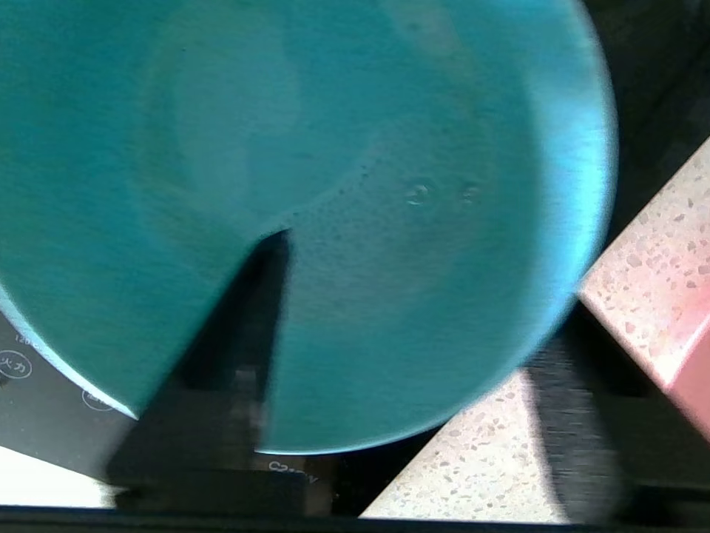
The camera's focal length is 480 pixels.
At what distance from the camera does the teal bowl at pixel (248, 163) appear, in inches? The teal bowl at pixel (248, 163) sits about 5.4in away.
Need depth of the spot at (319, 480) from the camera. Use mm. Around 199mm.
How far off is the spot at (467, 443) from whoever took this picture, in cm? Around 19.1cm.
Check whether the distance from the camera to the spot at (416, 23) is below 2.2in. no
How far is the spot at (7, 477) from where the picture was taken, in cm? Looks like 19.6cm.
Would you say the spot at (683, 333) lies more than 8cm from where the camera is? yes
